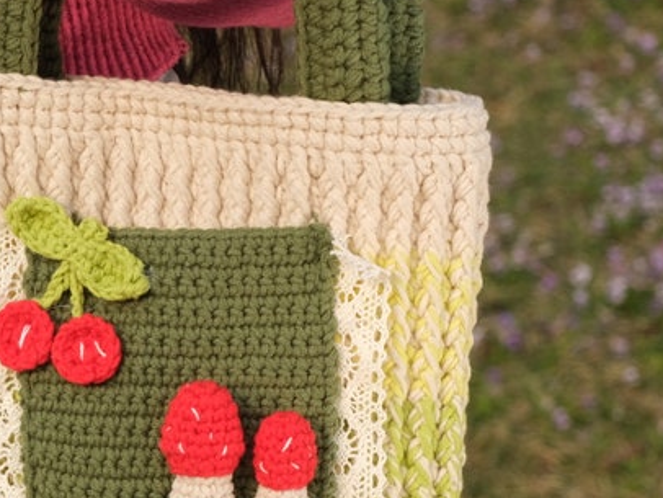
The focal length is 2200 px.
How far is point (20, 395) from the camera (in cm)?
77.8
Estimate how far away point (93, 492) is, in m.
0.770
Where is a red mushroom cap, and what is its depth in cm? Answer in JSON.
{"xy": [203, 431], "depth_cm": 74.7}
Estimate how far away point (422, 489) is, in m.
0.770
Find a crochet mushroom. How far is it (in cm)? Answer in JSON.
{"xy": [201, 464], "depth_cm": 74.7}
